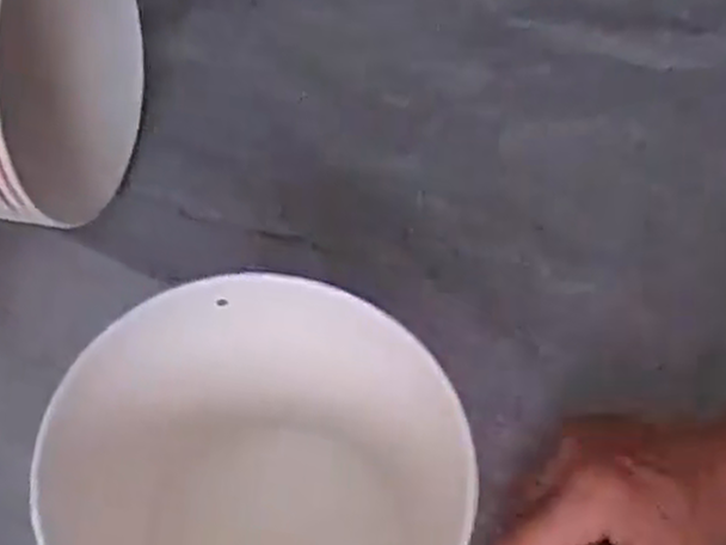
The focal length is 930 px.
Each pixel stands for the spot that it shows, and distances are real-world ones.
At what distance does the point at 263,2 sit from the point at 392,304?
0.246 m

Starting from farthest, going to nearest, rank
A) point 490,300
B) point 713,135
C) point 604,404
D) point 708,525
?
point 713,135, point 490,300, point 604,404, point 708,525

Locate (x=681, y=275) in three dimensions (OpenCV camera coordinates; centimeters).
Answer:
(18.1, 0.2, 55.4)

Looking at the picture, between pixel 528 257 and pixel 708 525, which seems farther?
pixel 528 257

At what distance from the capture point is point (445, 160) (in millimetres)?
586

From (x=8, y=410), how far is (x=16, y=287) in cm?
7.6

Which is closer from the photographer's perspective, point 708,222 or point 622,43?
point 708,222

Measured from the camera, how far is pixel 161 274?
0.535 metres

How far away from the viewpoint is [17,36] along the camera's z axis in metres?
0.602

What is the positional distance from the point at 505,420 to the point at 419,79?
0.238 metres

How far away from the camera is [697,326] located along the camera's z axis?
0.532m

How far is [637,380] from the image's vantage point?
0.507 m

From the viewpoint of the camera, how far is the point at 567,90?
61.8 cm

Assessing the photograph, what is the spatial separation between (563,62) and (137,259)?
0.305 meters

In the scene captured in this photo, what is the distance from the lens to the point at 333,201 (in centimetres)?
56.1

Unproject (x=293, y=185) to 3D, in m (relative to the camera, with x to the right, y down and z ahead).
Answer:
(-0.043, -0.052, 0.564)

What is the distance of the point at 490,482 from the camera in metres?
0.478

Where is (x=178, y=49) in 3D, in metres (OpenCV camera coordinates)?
(-0.124, -0.149, 0.619)

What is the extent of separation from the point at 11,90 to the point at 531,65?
351mm

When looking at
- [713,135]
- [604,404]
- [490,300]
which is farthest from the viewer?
[713,135]

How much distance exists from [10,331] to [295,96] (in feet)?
0.758

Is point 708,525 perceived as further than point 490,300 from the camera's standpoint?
No

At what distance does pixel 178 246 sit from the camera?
54.6cm
